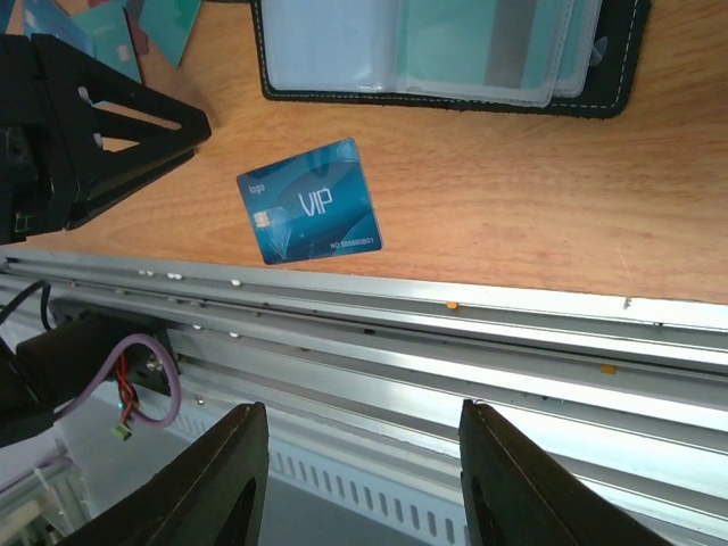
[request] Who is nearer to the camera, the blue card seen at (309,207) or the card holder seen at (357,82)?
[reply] the card holder
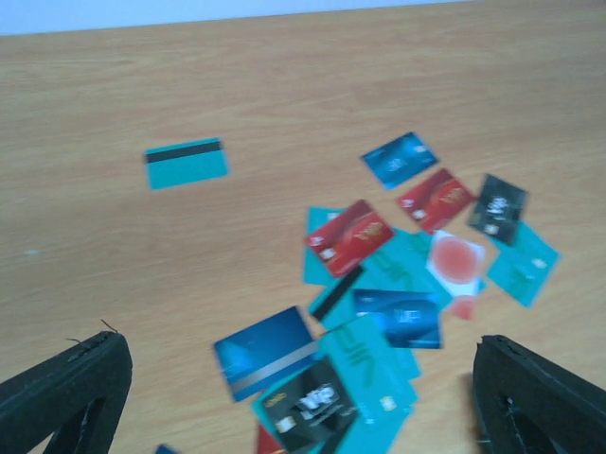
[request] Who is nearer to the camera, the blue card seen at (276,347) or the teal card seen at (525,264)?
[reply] the blue card
